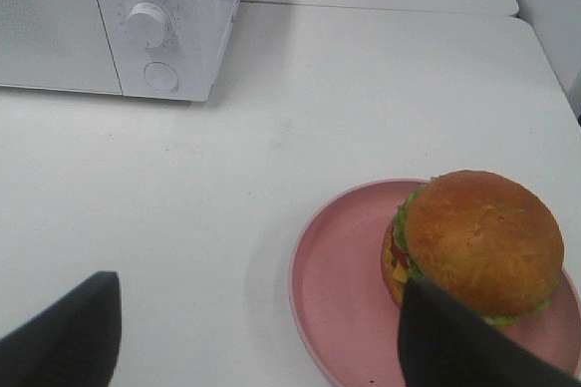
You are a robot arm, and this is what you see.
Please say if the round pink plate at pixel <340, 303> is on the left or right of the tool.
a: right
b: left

a

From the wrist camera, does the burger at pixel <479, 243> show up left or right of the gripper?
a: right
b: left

a

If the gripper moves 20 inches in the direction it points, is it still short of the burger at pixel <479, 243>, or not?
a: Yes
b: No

b

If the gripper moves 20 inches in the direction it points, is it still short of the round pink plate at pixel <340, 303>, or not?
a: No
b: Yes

a

